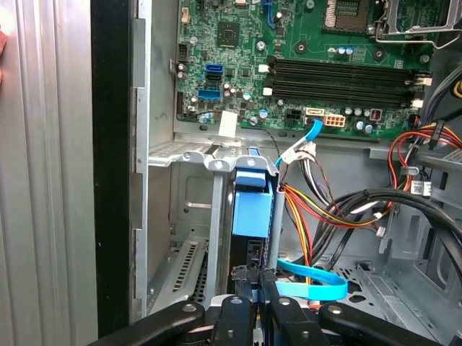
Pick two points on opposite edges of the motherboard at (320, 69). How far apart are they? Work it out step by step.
Physical size ≈ 24.7 cm
Edge pixels: (176, 69), (428, 69)
Size in the image = 428 − 176 = 252 px
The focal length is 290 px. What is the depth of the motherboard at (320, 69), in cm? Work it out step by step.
Depth = focal length × physical size ÷ size in the image = 290 × 24.7 ÷ 252 = 28.4 cm
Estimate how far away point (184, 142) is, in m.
0.303
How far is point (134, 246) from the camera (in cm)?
16.3
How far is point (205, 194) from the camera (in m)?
0.328
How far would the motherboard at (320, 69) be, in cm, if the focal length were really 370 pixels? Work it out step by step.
Depth = focal length × physical size ÷ size in the image = 370 × 24.7 ÷ 252 = 36.3 cm
